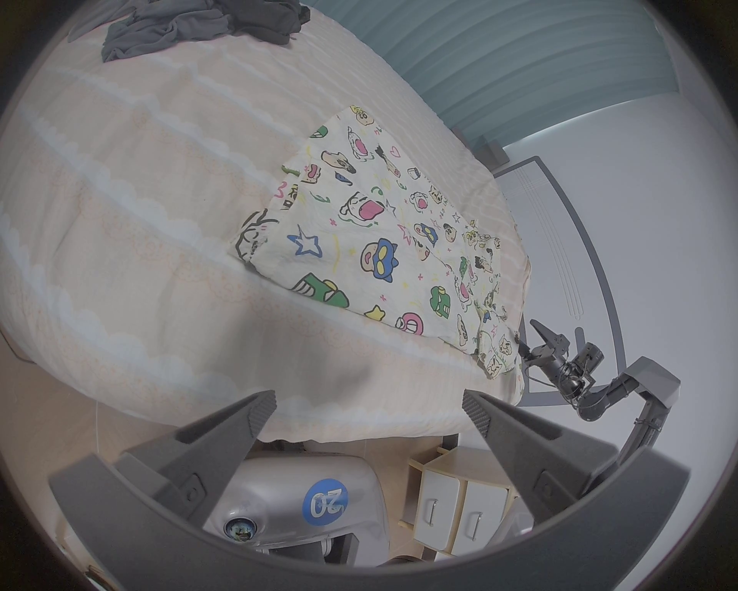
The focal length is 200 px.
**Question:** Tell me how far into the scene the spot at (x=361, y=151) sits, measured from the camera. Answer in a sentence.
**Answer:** The image puts the spot at (x=361, y=151) at a depth of 0.238 m.

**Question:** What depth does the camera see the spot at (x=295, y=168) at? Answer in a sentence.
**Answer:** From the viewpoint of this photo, the spot at (x=295, y=168) is 0.159 m away.

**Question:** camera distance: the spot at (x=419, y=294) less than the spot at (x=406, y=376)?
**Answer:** No

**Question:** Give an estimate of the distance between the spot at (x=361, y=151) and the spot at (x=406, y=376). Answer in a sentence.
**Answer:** Measured point to point, the spot at (x=361, y=151) and the spot at (x=406, y=376) are 0.292 m apart.

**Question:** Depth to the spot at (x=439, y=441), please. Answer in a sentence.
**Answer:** The spot at (x=439, y=441) has a depth from the camera of 0.894 m.

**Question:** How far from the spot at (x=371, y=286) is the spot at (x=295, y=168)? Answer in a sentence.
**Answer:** The real-world distance between the spot at (x=295, y=168) and the spot at (x=371, y=286) is approximately 0.133 m.

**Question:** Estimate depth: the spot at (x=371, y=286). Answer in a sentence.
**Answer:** From the lens, the spot at (x=371, y=286) is about 0.186 m away.

